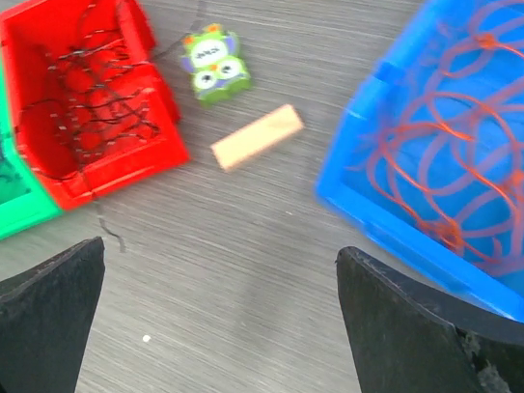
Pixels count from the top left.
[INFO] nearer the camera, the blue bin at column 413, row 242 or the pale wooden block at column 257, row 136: the blue bin
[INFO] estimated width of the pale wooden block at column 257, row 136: 0.027 m
